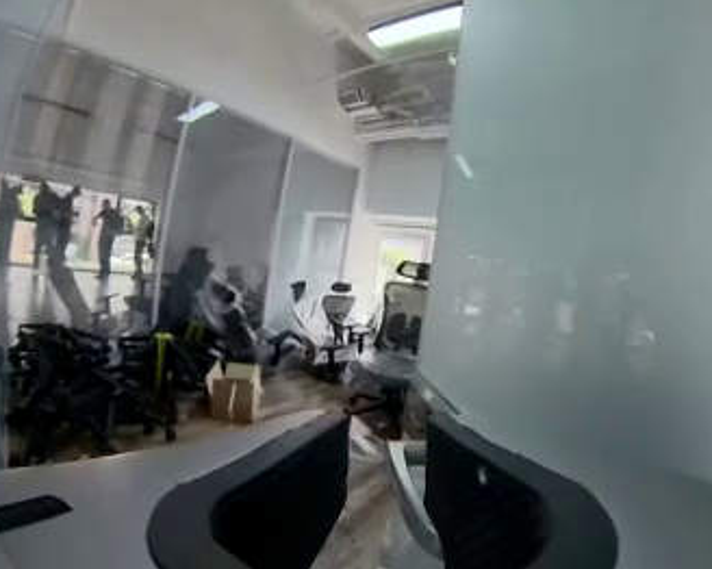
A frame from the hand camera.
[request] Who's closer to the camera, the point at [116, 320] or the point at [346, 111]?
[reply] point at [116, 320]
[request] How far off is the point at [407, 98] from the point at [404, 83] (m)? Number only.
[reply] 0.2
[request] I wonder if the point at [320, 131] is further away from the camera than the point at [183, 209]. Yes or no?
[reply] Yes.
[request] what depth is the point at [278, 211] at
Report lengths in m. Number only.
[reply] 3.2
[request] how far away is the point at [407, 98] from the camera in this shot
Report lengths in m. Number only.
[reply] 3.4
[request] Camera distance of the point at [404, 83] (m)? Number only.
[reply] 3.3
